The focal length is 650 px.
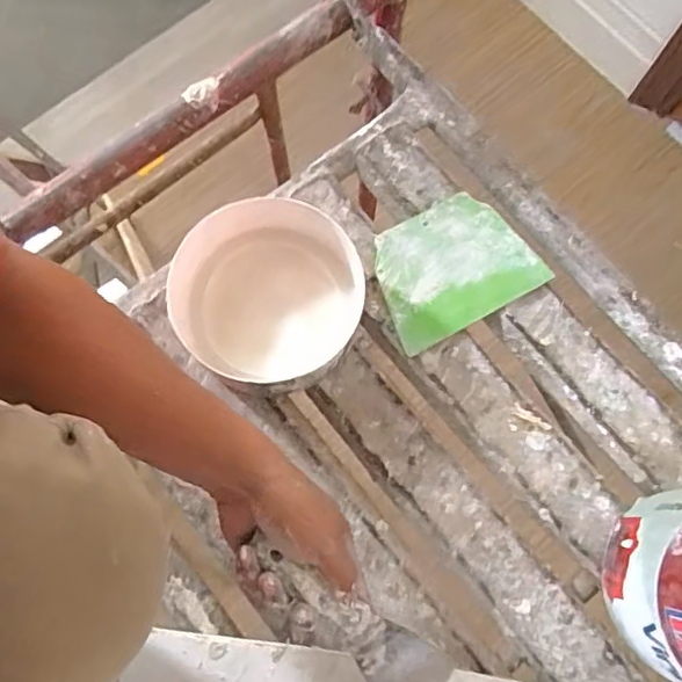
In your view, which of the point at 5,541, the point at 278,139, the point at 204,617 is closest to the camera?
the point at 5,541

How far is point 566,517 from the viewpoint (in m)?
0.61

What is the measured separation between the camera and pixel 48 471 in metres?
0.27

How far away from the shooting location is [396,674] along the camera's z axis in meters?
0.50

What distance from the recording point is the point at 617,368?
0.64m

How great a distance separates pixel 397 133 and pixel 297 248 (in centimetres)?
17.1

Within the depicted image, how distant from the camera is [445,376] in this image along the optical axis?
64.6 centimetres

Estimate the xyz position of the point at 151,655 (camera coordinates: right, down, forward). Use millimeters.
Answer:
(-162, 270, 558)

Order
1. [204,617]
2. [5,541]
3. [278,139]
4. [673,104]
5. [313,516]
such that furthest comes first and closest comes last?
[673,104], [278,139], [204,617], [313,516], [5,541]

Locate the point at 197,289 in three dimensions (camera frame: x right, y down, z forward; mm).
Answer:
(-139, -50, 634)

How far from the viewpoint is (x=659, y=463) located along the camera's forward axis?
0.63m

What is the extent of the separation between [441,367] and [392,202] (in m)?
0.18

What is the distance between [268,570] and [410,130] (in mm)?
471

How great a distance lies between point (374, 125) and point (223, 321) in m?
0.27

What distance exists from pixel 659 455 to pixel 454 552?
22.1 cm

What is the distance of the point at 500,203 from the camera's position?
699mm

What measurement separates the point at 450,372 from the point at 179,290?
0.28 m

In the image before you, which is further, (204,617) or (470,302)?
(470,302)

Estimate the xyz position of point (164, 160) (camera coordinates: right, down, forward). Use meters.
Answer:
(-0.197, -0.201, 0.727)

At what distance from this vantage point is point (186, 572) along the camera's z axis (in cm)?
59.2

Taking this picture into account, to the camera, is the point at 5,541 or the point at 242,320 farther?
the point at 242,320

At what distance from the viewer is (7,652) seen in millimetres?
226
